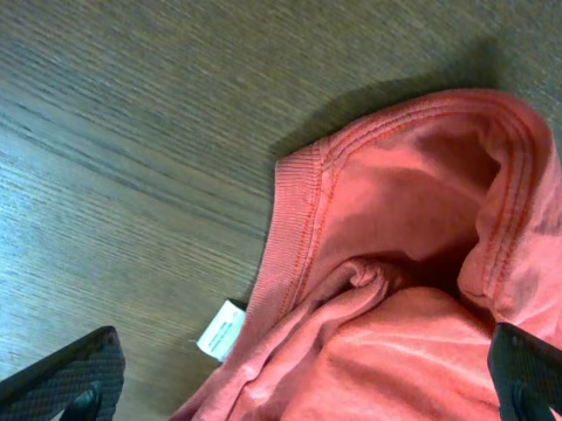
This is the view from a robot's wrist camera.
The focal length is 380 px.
pixel (42,338) distance from lens: 20 cm
measured depth of pixel (91,161): 16 cm
front-most of pixel (505,388), pixel (261,377): pixel (505,388)
pixel (197,122) depth (from camera): 15 cm
pixel (68,181) z distance from camera: 16 cm
pixel (84,180) distance from lens: 16 cm
